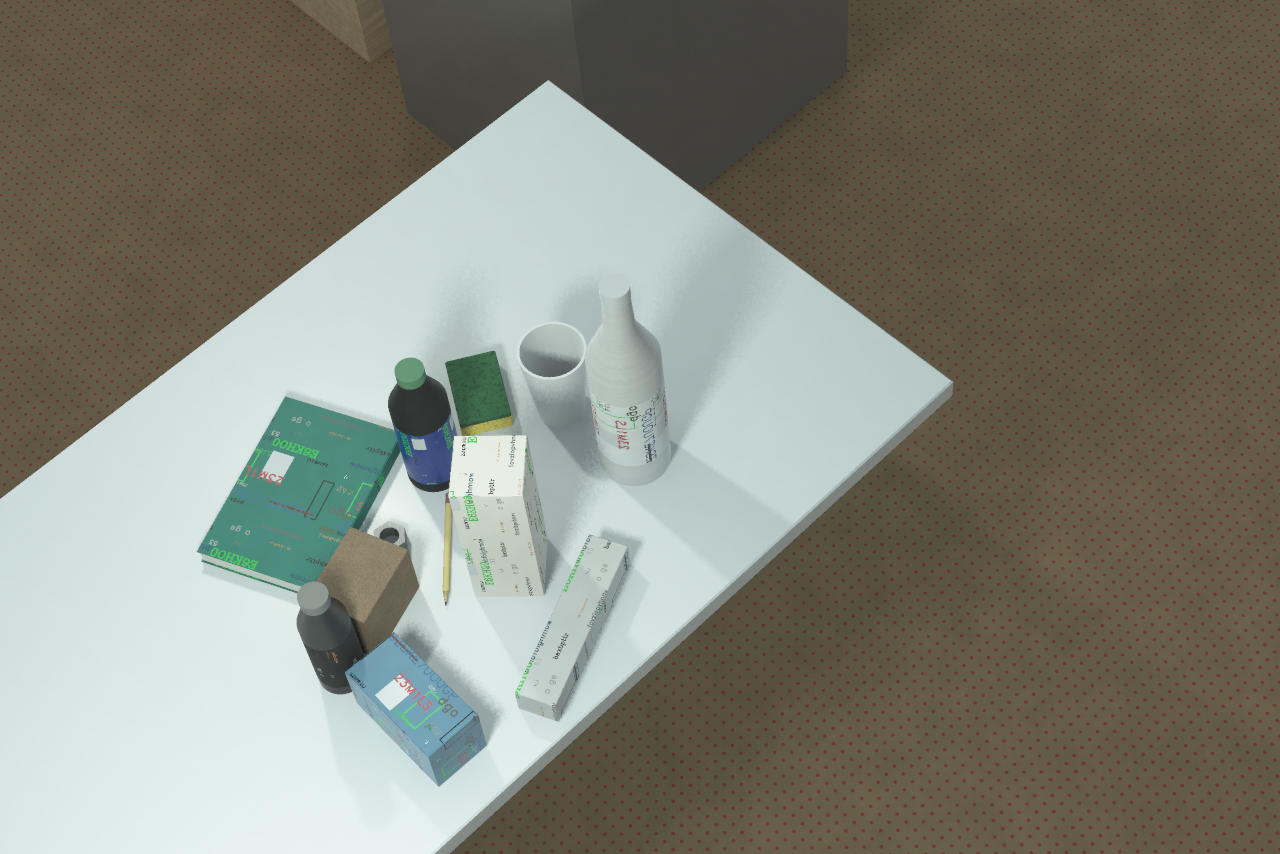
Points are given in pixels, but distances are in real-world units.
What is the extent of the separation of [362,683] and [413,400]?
11.29 inches

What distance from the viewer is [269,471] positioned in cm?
230.1

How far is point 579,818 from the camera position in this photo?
116.87 inches

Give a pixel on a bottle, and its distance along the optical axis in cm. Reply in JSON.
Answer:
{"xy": [627, 390], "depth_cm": 213.6}

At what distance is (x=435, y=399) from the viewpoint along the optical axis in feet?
7.182

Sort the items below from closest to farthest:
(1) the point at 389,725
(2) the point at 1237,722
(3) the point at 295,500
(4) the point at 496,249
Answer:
1. (1) the point at 389,725
2. (3) the point at 295,500
3. (4) the point at 496,249
4. (2) the point at 1237,722

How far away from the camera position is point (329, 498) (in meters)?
2.278

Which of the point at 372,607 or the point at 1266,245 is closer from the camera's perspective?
the point at 372,607

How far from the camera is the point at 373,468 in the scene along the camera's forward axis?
2.295 meters

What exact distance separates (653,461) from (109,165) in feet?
5.710

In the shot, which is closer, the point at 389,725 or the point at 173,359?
the point at 389,725

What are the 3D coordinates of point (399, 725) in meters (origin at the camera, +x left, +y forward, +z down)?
(0.229, 2.075, 0.284)

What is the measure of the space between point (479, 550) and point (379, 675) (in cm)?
15.6

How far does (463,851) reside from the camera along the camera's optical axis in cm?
295.3

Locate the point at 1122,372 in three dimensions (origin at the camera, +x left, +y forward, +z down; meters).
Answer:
(-0.733, 3.307, -0.083)

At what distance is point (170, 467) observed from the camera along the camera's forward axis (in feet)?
7.669

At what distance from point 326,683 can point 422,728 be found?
5.53 inches

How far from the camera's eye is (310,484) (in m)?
2.289
